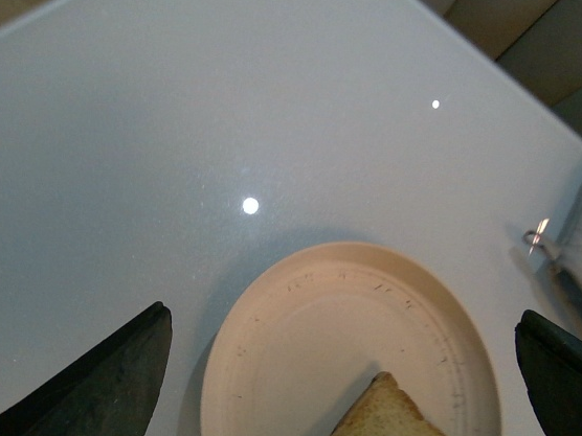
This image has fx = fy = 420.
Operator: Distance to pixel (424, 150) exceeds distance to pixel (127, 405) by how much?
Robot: That's about 35.1 centimeters.
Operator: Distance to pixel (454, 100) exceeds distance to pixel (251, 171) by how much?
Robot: That's about 12.3 centimeters.
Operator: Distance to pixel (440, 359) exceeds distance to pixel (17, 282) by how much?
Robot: That's about 5.1 centimeters.
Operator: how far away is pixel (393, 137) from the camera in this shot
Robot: 42.4 centimeters from the camera.
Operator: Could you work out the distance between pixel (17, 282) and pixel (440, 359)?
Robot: Around 30.8 centimeters, point to point.
